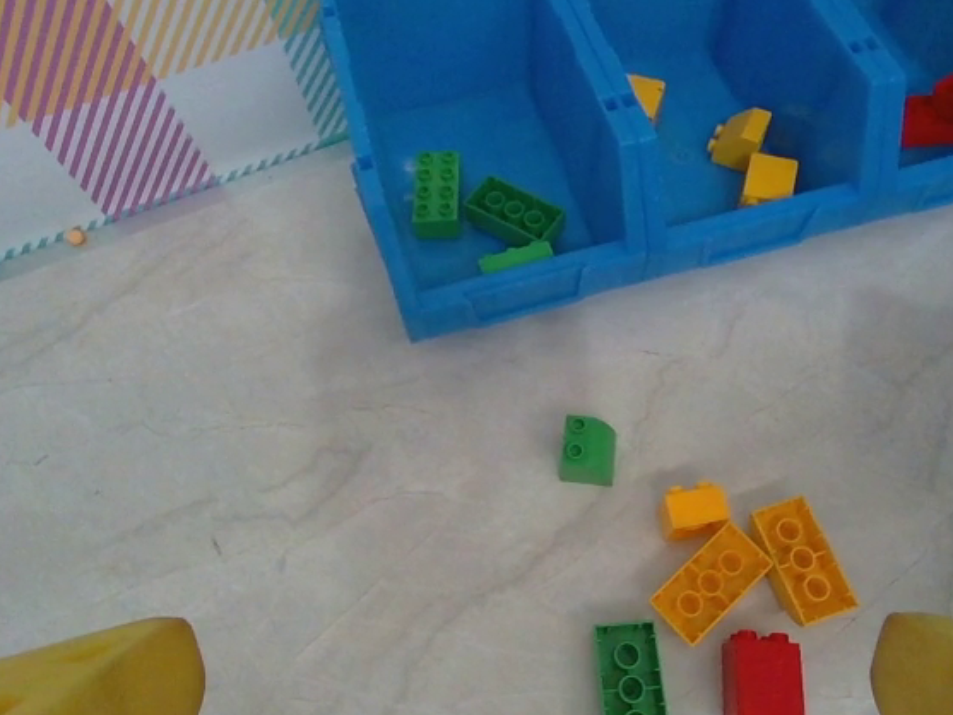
Determine whether the small green brick @ x=438, y=175 is within 60 centimeters of the end-effector fingertips. (yes/no) -> Yes.
What depth does the camera see the chunky red block @ x=762, y=666 at in centimetres? -> Approximately 32.5 centimeters.
How much should the claw move across and up or down to aim at the chunky red block @ x=762, y=666 in centimetres? -> Right: 11.3 centimeters; down: 18.7 centimeters.
